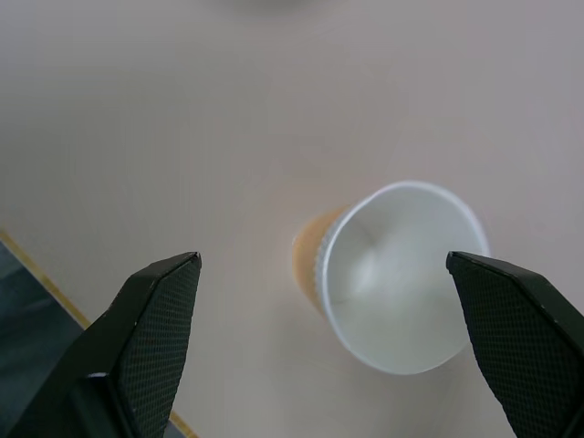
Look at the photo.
1. For this image, determine the depth of the surface at (315, 151). (Unit: mm) A rough figure will do.
221 mm.
2. Please estimate how far the surface at (282, 98) lies from the surface at (315, 151). (Unit: mm) A rough figure will do.
37 mm.
3. Which lies at the greater depth: the surface at (503, 304) or the surface at (368, 34)?
The surface at (368, 34).
4. From this vantage point, how far off is the surface at (296, 28) in mm? A rough figure will do.
214 mm.
